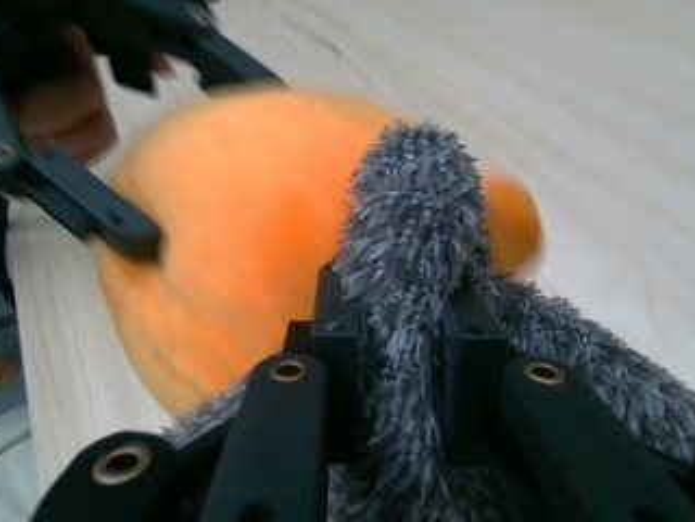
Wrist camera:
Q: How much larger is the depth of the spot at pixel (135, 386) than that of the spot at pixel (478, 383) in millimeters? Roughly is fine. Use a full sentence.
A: The offset in depth of the spot at pixel (135, 386) relative to the spot at pixel (478, 383) is 140 mm.
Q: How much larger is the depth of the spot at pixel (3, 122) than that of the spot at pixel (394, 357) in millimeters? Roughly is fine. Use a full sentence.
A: The offset in depth of the spot at pixel (3, 122) relative to the spot at pixel (394, 357) is 52 mm.
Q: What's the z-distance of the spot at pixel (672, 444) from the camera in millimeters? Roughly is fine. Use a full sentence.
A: The spot at pixel (672, 444) appears at a camera distance of 75 mm.
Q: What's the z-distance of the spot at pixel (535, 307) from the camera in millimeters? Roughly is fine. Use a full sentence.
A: From the lens, the spot at pixel (535, 307) is about 94 mm away.
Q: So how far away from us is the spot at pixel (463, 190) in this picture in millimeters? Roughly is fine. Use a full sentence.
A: The spot at pixel (463, 190) has a depth from the camera of 89 mm.
